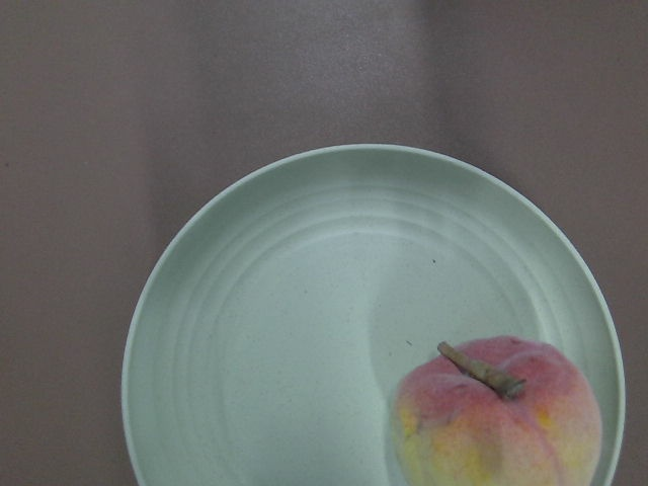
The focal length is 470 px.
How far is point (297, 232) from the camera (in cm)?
23.7
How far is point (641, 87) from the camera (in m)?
0.240
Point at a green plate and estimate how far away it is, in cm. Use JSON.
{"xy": [320, 278], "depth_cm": 23.9}
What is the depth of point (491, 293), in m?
0.234
